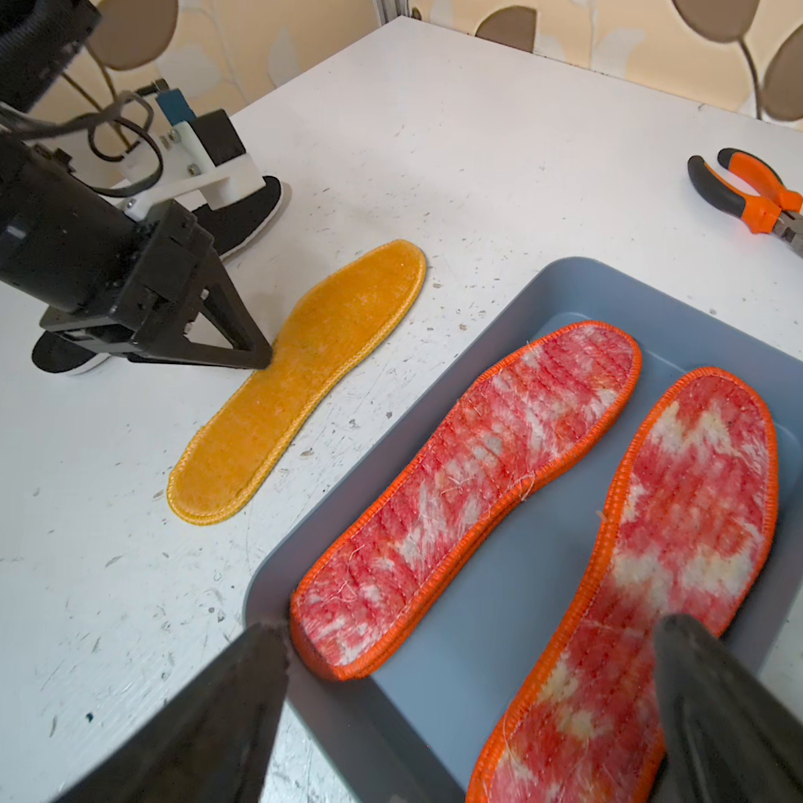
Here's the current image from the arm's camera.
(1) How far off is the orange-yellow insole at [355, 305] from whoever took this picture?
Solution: roughly 13.4 inches
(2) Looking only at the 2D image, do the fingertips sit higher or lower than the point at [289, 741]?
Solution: higher
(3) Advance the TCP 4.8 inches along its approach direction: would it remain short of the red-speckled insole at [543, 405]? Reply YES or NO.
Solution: YES
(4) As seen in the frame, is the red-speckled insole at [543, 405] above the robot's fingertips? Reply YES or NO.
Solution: YES
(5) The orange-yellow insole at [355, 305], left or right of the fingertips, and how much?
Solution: 3.3 inches to the left
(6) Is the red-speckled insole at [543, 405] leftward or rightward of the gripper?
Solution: right
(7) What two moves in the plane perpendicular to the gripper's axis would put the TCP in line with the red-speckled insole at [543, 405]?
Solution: 1.8 inches to the right, 1.4 inches down
